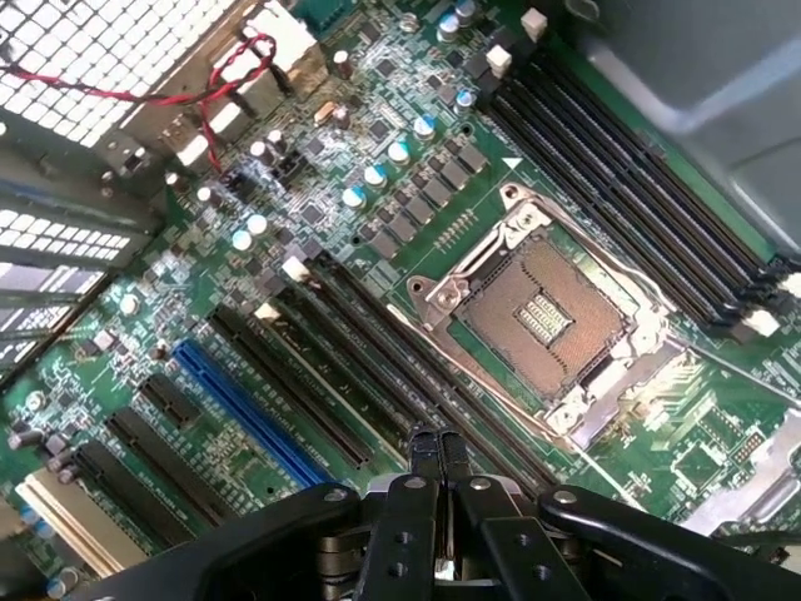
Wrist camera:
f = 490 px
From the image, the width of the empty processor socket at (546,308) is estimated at 5.7 cm.
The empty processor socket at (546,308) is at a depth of 20.7 cm.
